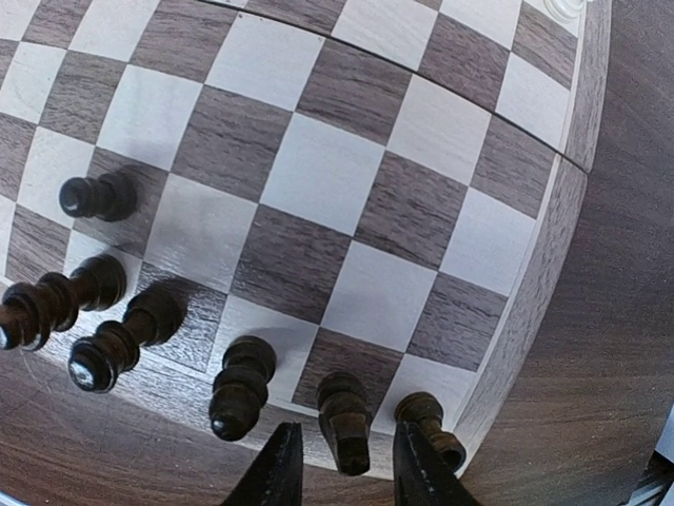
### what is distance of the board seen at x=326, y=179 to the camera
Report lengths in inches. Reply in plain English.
From the look of it, the board seen at x=326, y=179 is 4.2 inches from the camera.

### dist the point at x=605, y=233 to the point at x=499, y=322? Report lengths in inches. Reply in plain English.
The direct distance between the point at x=605, y=233 and the point at x=499, y=322 works out to 3.6 inches.

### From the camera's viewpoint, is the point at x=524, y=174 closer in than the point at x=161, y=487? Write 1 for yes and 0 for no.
1

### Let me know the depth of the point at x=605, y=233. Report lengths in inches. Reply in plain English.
The z-distance from the camera to the point at x=605, y=233 is 6.0 inches.

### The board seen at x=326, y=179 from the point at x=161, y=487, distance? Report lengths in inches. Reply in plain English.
The real-world distance between the board seen at x=326, y=179 and the point at x=161, y=487 is approximately 6.6 inches.

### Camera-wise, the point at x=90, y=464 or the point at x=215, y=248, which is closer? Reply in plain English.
The nearer to the camera, of the point at x=90, y=464 and the point at x=215, y=248, is the point at x=215, y=248.

